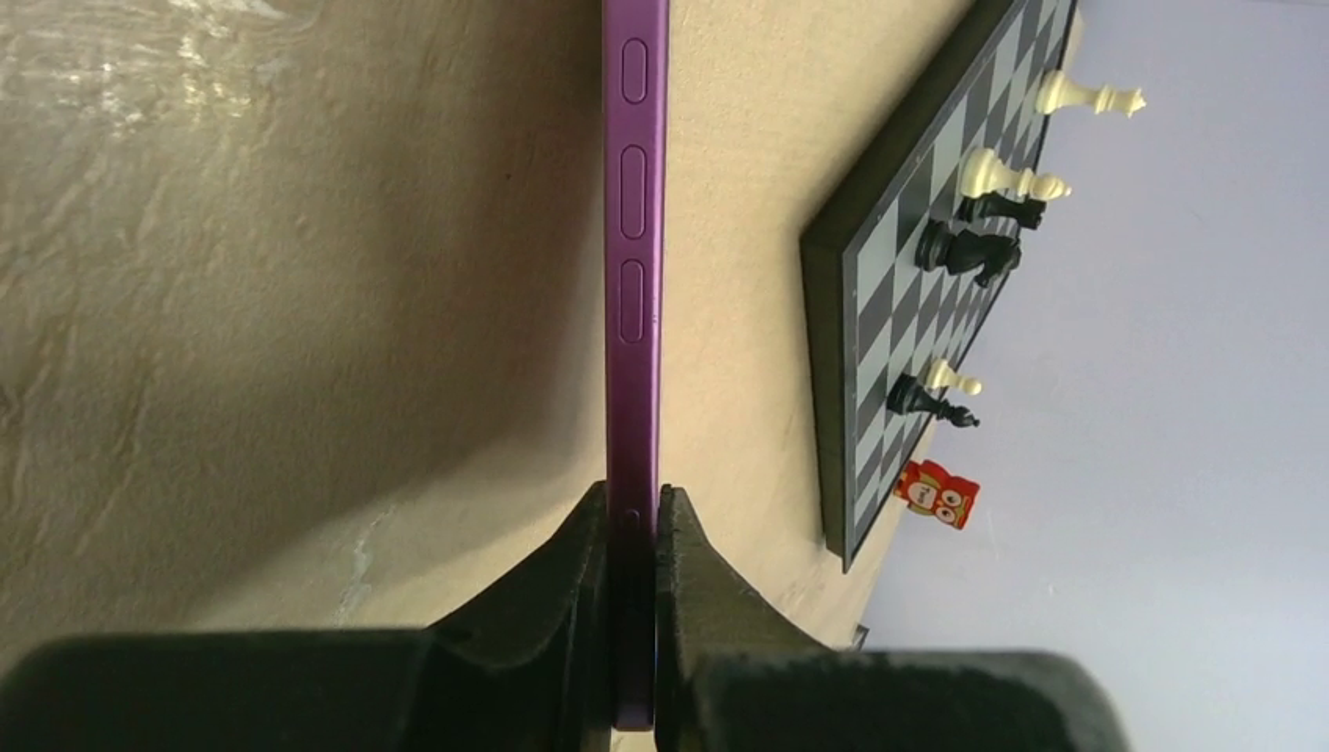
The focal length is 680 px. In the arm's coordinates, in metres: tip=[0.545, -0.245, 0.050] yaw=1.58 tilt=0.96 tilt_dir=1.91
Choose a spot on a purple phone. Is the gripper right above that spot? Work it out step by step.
Purple phone: pixel (633, 356)
Where the gripper would land: (535, 438)
Error right in the image ≈ -0.024 m (measured in the arm's xy plane; from this camera angle, the point appears right of the landing spot)
Error up in the image ≈ 0.053 m
Image right, in the arm's axes = (cos(yaw), sin(yaw)) = (cos(1.58), sin(1.58)) = (-0.009, 1.000)
Image up, in the arm's axes = (-sin(yaw), cos(yaw)) = (-1.000, -0.009)
Move = error right × image right + error up × image up = -0.024 × (-0.009, 1.000) + 0.053 × (-1.000, -0.009) = (-0.053, -0.024) m
Goal = tip + move = (0.545, -0.245) + (-0.053, -0.024) = (0.492, -0.269) m
Distance to move = √((-0.053)² + (-0.024)²) = 0.058 m
Lined up (within 0.02 m)? 0.058 ≥ 0.02, so no
